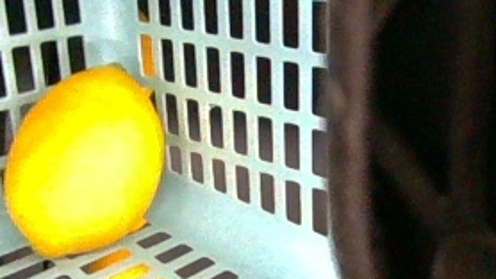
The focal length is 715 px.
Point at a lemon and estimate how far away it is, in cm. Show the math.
Pixel: (84, 161)
Edge pixels: (3, 189), (165, 135)
Size in the image = √((165 − 3)² + (189 − 135)²) = 171 px
True size ≈ 6.9 cm
Distance = focal length × true size ÷ size in the image = 715 × 6.9 ÷ 171 = 28.9 cm
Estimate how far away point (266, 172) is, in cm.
29.5
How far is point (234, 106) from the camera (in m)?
0.295
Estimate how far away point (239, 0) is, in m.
0.278
